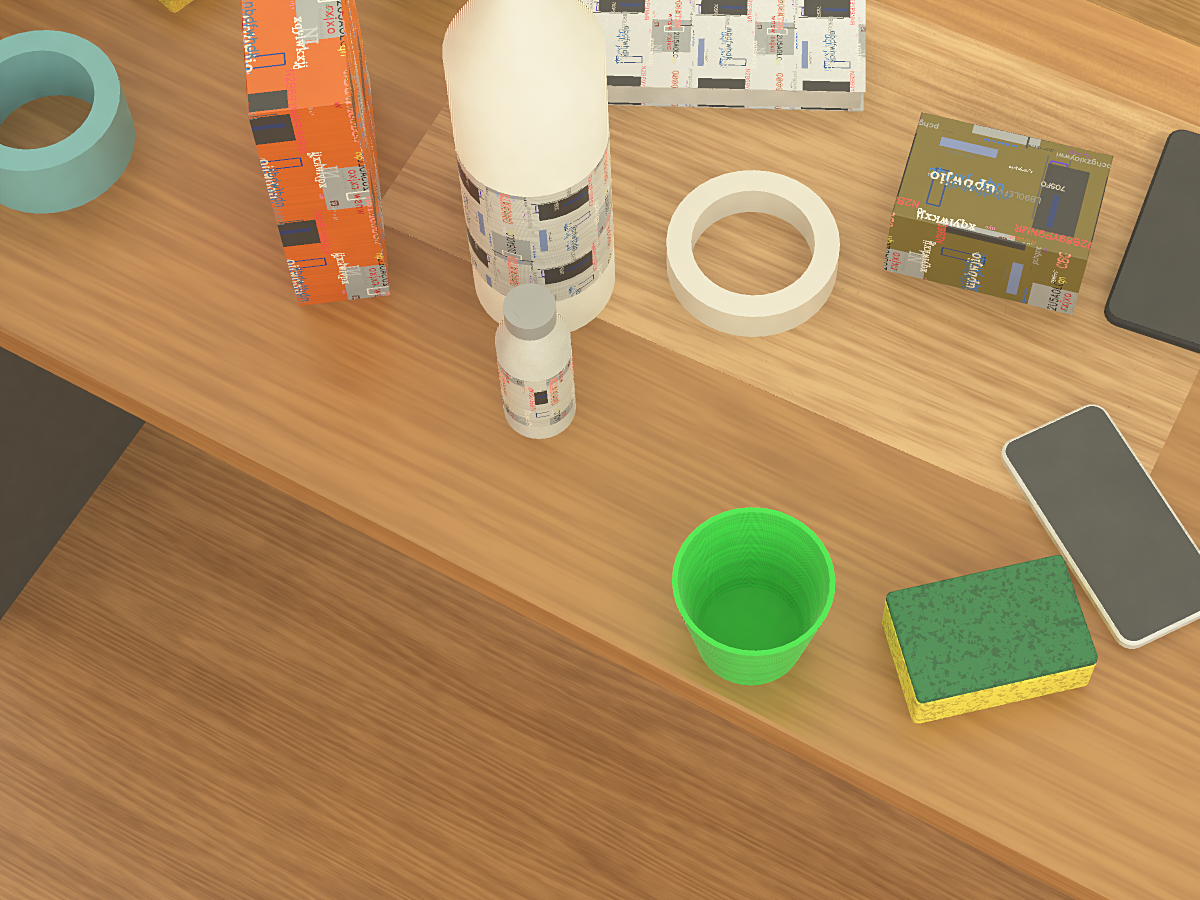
1. Please determine how far apart pixel column 241, row 138 and the sponge at column 988, row 639 are.
Somewhere around 58 cm.
2. From where this photo was taken, how far away is pixel column 1062, row 54?
Maybe 158 cm.
3. Depth-wise, which is further back, pixel column 241, row 138 or the sponge at column 988, row 639?
That's pixel column 241, row 138.
4. Ranking the bottle at column 535, row 363 and pixel column 26, row 475 by distance from the camera, which comes out farther?
I'd go with pixel column 26, row 475.
5. Estimate the true distance between the bottle at column 535, row 363 and pixel column 597, row 260.
Close to 10 cm.
6. What's the distance between the box at column 996, row 212 and pixel column 1062, row 462?
About 15 cm apart.
